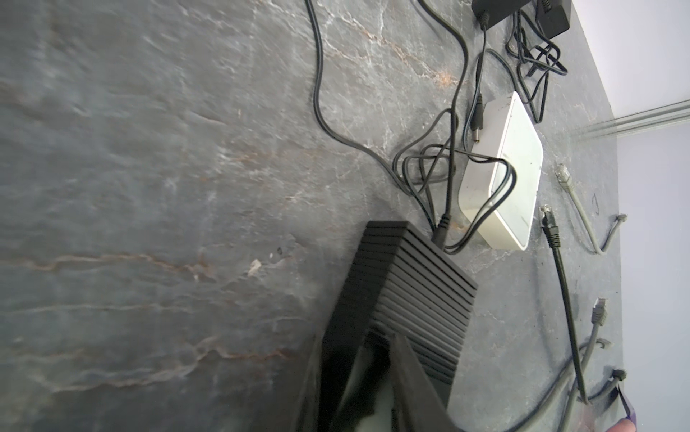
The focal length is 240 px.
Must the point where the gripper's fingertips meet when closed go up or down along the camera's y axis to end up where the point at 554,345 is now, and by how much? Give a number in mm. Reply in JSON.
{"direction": "down", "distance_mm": 89}

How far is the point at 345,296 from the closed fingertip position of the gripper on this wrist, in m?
0.021

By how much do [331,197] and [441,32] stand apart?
0.153 m

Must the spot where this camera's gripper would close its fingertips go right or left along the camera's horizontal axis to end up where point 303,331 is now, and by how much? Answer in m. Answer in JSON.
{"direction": "left", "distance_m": 0.019}

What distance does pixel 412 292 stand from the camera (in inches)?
4.05

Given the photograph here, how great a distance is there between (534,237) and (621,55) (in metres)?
0.545

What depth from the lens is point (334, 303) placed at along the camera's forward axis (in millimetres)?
114

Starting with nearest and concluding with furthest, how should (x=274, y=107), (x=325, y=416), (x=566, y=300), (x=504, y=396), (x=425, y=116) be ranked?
1. (x=325, y=416)
2. (x=274, y=107)
3. (x=425, y=116)
4. (x=504, y=396)
5. (x=566, y=300)

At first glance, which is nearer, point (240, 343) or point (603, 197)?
point (240, 343)

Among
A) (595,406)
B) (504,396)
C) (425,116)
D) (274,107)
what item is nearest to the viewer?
(274,107)

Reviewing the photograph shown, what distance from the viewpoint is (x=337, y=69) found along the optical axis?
0.122 meters

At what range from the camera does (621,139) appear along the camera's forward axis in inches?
25.13

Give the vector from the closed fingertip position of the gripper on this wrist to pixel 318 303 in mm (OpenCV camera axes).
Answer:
(-13, -13, 15)

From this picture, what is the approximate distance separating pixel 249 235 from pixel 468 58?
209 mm

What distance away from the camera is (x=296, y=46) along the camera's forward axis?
11.0 cm

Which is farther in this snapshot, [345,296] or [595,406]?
[595,406]

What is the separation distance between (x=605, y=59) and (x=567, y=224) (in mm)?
435

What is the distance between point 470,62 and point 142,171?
9.11 inches

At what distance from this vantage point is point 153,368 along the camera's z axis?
0.249ft

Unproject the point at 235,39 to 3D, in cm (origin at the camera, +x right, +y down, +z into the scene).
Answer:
(-4.5, -6.3, 9.5)

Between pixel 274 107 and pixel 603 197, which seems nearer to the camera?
pixel 274 107

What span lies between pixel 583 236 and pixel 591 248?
5.1 centimetres

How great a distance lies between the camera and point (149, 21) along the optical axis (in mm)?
80

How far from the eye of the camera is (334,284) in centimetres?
11.4

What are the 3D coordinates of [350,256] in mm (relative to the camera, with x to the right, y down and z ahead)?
(1, 21, 121)

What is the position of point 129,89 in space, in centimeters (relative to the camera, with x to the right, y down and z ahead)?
(-6.9, -3.6, 7.6)

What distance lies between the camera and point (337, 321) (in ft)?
0.334
